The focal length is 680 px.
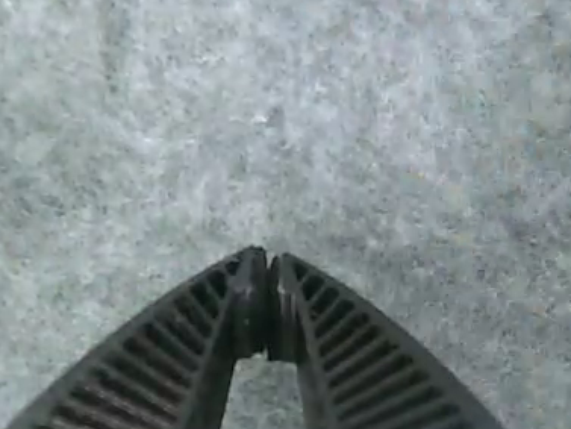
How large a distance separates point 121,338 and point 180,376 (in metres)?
0.011

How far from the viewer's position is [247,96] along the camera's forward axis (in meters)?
0.136

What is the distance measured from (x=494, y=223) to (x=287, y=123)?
4.7 cm

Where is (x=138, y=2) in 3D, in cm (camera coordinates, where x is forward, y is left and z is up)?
(13.4, 2.9, 4.2)

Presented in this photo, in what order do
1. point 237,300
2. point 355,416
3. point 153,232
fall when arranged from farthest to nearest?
1. point 153,232
2. point 237,300
3. point 355,416

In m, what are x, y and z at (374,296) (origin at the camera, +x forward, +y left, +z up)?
(0.138, -0.018, -0.016)

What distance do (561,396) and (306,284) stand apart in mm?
63

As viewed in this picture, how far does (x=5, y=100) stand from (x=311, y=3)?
0.062 metres

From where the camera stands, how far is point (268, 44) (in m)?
0.136

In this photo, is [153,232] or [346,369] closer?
[346,369]

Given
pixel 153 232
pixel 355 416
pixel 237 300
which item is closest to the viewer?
pixel 355 416

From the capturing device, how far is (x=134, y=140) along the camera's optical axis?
0.439 ft

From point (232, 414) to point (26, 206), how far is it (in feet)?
0.182

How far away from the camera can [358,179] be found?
0.137 m

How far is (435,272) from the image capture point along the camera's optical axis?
13.9cm

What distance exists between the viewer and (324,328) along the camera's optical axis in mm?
109

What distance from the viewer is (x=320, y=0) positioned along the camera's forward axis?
0.137 metres

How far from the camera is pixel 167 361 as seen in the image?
9.9 cm

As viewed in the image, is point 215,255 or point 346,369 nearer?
point 346,369

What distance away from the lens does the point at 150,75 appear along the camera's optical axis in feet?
0.440

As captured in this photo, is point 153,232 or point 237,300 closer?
point 237,300

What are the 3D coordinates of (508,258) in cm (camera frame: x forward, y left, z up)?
(14.0, -4.6, -0.9)

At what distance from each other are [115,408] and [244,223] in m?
0.051
